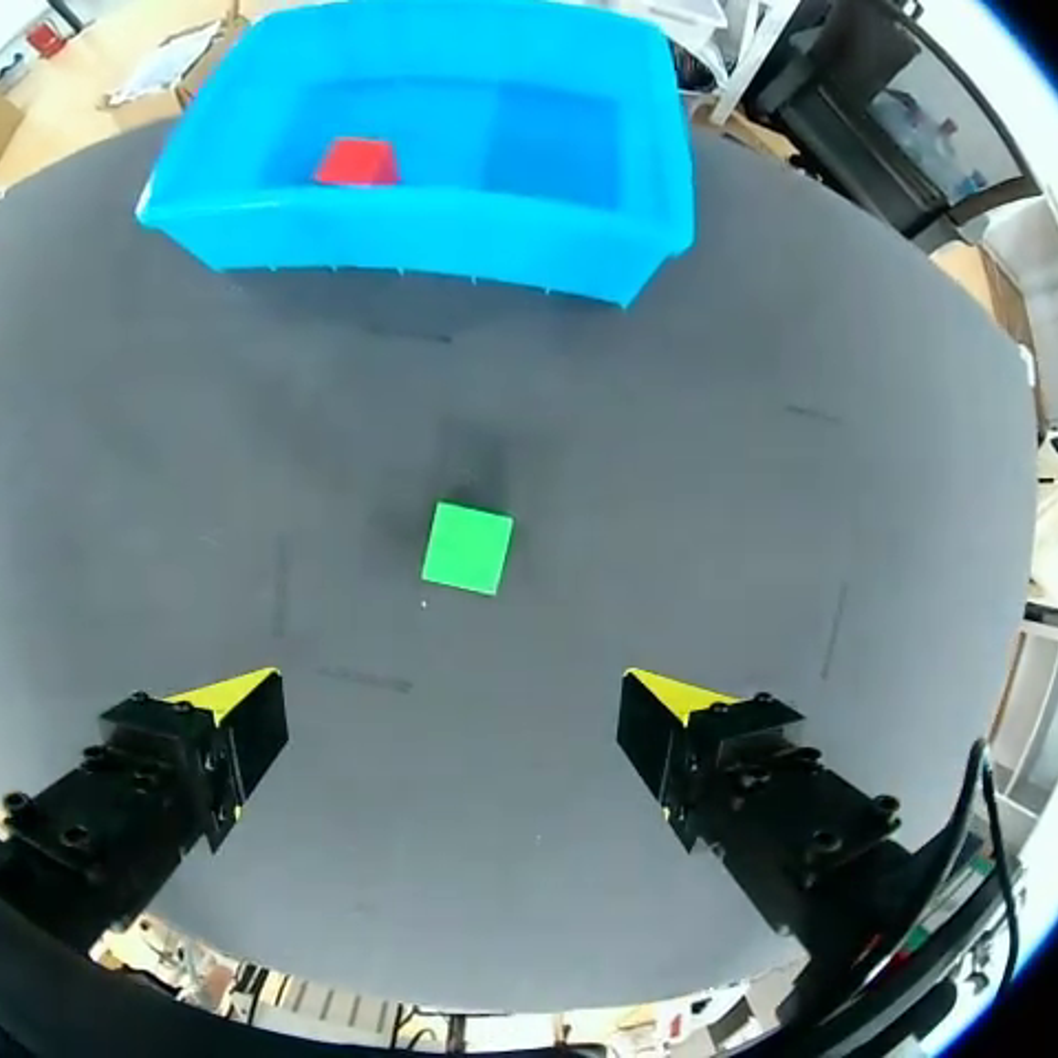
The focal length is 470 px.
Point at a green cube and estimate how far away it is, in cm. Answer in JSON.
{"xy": [468, 547], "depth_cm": 16.8}
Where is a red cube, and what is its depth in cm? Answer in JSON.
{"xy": [355, 162], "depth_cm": 16.3}
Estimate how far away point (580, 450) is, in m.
0.195
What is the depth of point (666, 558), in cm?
19.5
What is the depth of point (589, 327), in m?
0.193
